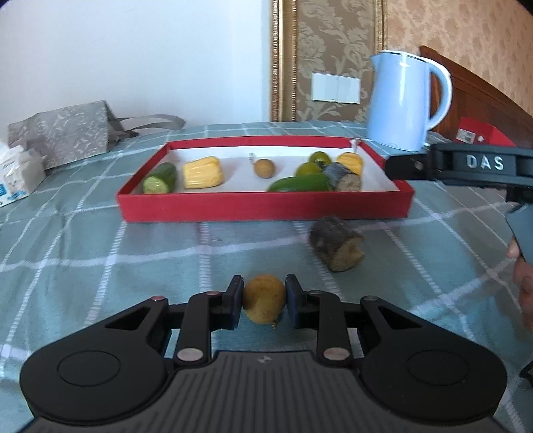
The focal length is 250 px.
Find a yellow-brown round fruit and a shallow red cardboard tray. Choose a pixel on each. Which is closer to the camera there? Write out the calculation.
Yellow-brown round fruit: pixel (263, 293), depth ≈ 12.7 cm
Shallow red cardboard tray: pixel (376, 205), depth ≈ 23.2 cm
Depths: 12.7 < 23.2
Closer to the camera: yellow-brown round fruit
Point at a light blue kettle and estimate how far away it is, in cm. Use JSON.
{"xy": [398, 122], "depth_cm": 46.6}
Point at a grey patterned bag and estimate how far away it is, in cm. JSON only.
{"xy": [75, 133], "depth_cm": 39.0}
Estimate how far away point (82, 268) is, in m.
0.179
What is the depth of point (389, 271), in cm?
18.5
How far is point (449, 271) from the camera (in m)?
0.179
